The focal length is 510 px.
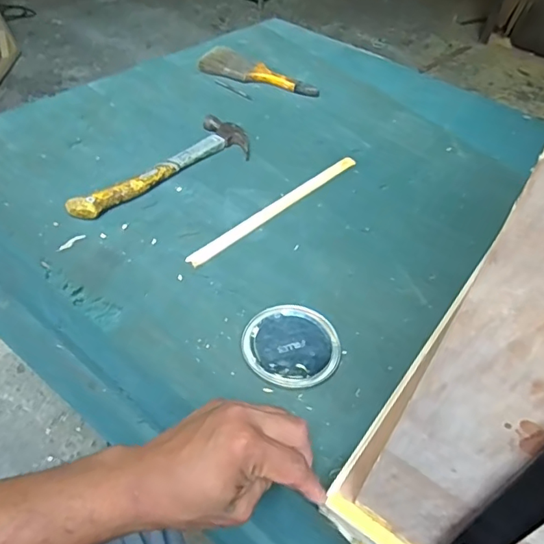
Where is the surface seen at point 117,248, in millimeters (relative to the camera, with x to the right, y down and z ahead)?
(-178, -27, 587)

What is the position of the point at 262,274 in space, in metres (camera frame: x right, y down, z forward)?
(-0.011, 0.003, 0.582)

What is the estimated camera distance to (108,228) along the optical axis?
60.4cm

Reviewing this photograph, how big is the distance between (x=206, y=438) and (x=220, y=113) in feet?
1.945

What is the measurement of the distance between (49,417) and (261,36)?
3.200 feet

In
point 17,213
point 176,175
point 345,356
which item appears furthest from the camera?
point 176,175

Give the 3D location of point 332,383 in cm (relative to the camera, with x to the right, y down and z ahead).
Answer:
(5.8, 10.7, 48.7)

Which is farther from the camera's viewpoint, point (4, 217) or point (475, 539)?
point (4, 217)

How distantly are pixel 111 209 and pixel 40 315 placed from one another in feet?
0.549

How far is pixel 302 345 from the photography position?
20.04 inches

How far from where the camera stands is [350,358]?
0.508 metres

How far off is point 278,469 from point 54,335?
16.65 inches

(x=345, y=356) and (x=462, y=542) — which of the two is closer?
(x=462, y=542)

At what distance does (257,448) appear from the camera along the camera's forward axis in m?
0.341

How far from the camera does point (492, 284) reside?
8.14 inches

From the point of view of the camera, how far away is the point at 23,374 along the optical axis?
1292 mm

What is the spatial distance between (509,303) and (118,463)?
0.277 meters

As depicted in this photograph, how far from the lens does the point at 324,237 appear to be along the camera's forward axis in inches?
25.03

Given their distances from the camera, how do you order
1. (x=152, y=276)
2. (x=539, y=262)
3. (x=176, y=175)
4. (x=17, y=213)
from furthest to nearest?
(x=176, y=175), (x=17, y=213), (x=152, y=276), (x=539, y=262)

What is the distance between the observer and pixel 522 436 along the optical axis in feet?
0.802

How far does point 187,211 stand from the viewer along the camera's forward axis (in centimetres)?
64.0

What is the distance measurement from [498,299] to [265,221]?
44.9 cm

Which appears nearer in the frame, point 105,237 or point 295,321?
point 295,321
